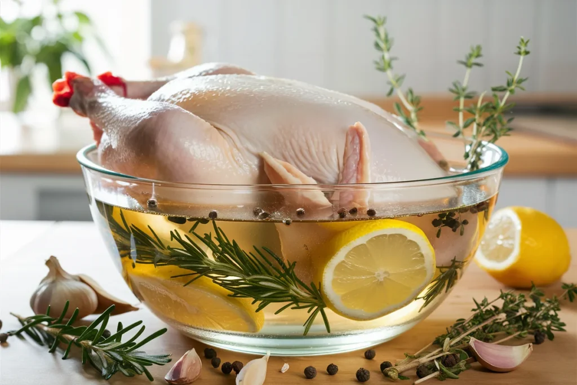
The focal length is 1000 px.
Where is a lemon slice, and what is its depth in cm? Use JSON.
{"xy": [193, 300], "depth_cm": 59.9}
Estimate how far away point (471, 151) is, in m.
0.70
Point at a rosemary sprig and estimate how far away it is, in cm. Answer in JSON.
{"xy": [229, 267], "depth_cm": 57.6}
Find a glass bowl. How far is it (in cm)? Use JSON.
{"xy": [287, 234], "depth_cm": 57.1}
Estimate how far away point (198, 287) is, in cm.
59.5
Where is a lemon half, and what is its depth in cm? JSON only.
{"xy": [375, 268], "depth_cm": 58.2}
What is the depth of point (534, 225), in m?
0.77
